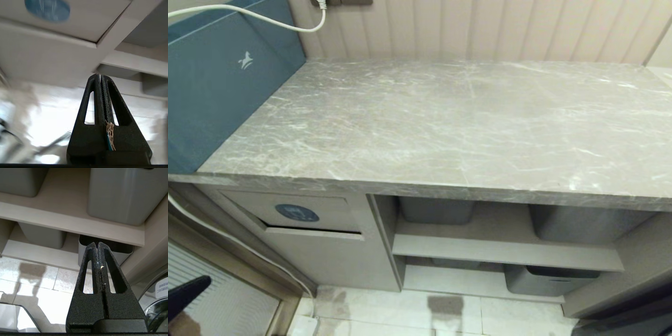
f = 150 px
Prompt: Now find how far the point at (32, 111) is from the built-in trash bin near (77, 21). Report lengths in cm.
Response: 68.5 cm

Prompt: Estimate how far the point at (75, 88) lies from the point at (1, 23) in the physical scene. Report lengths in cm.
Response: 65.6 cm

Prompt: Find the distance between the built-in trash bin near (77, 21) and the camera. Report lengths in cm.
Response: 38.6 cm

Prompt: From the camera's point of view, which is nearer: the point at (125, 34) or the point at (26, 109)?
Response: The point at (125, 34)

